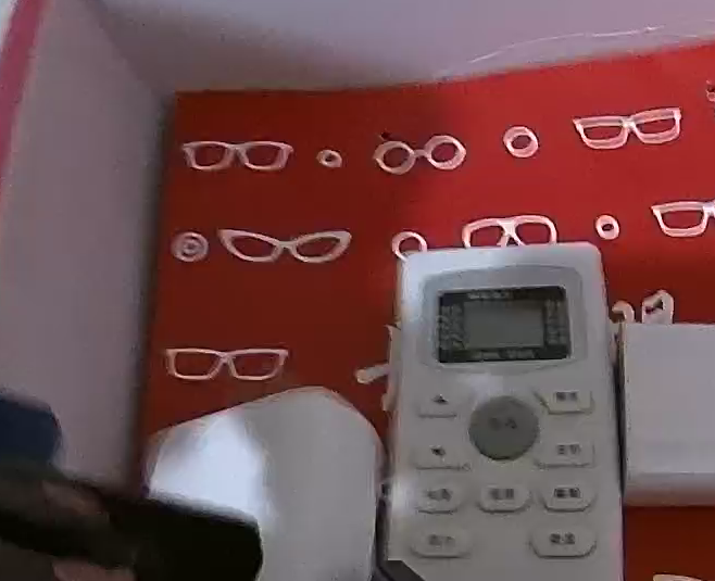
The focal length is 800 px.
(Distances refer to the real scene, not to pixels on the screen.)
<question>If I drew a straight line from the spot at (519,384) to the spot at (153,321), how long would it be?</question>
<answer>0.104 metres</answer>
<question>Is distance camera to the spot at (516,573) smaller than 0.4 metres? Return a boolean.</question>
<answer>true</answer>
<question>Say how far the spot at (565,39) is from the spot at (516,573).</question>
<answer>0.156 metres</answer>
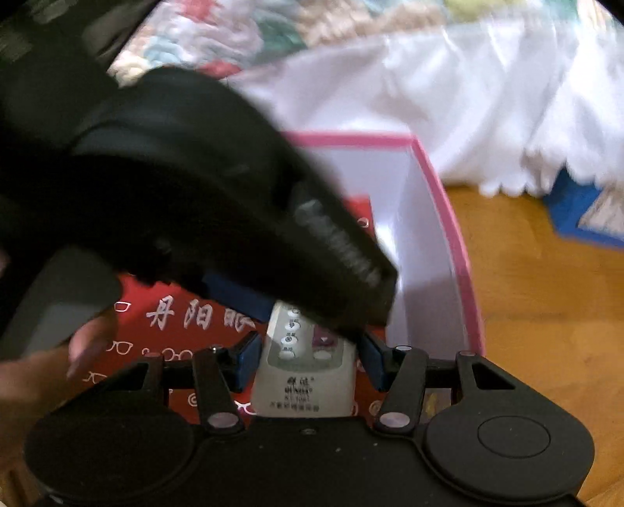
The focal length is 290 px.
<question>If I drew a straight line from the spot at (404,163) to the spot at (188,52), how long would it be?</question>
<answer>0.257 metres</answer>
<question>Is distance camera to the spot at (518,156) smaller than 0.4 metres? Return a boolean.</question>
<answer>true</answer>
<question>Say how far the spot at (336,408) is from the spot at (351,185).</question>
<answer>0.196 metres</answer>
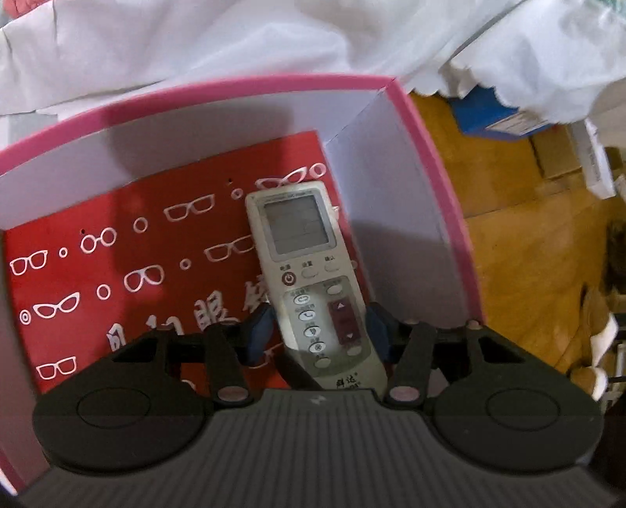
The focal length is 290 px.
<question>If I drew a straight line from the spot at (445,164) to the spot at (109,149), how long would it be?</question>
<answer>0.328 metres</answer>
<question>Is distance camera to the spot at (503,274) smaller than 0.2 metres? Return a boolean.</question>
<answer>false</answer>
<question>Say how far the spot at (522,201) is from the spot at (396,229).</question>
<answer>0.341 metres</answer>
